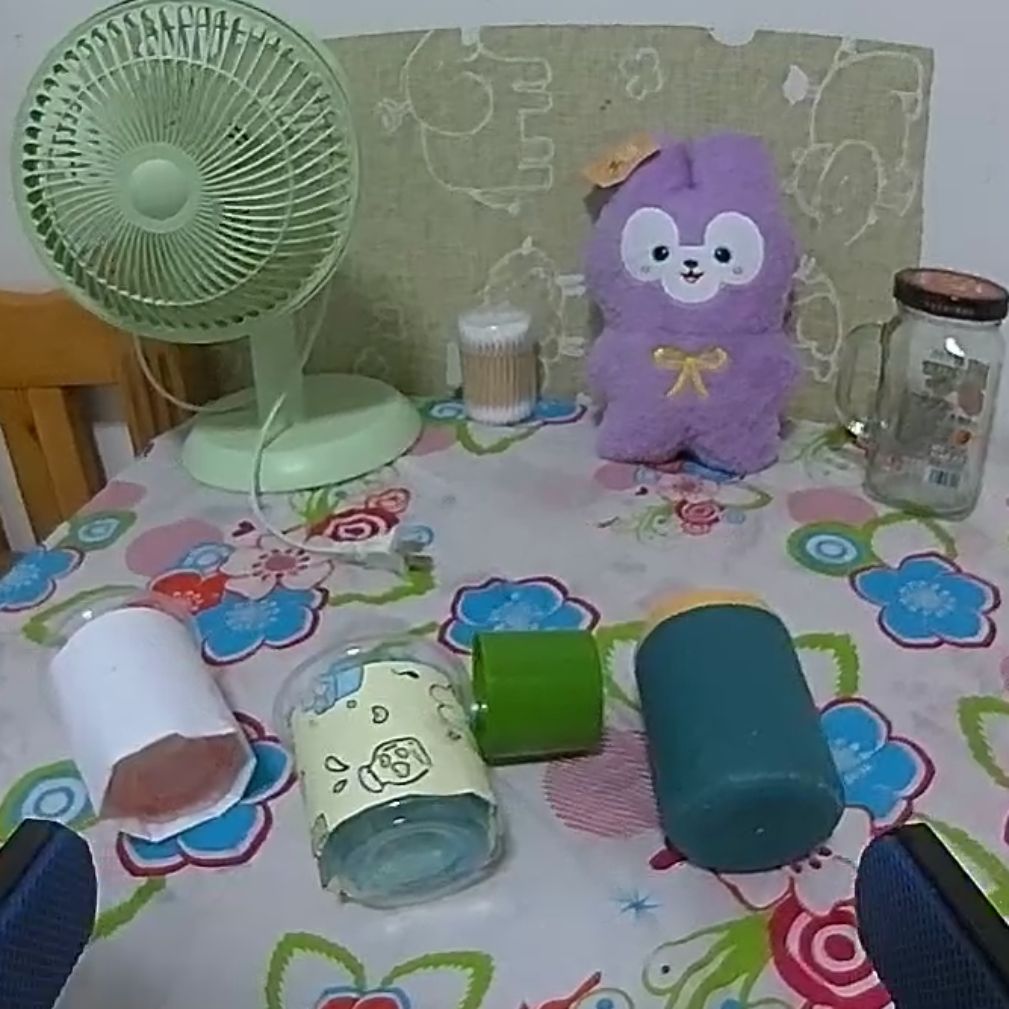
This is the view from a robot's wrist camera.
Which lies at a shorter distance from the camera: the green fan or the green cup?
the green cup
Along the viewing direction, how far away is the teal cylinder? No need to be exact.
29 centimeters
3 centimeters of clearance, enough for the teal cylinder? Answer yes or no.
no
How long would a straight line from the purple plush at (693, 256) to the teal cylinder at (745, 775) be? No need to be exact.
37 centimeters
